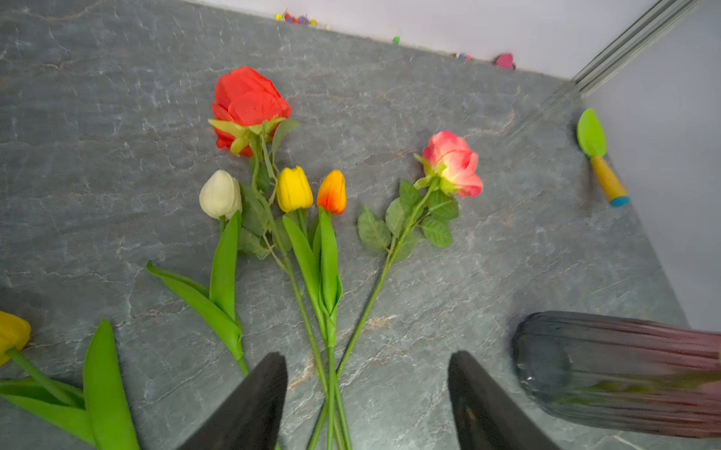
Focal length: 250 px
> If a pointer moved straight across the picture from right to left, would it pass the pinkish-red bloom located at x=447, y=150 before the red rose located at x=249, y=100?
yes
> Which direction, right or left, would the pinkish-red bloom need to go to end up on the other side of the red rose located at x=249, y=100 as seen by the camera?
left
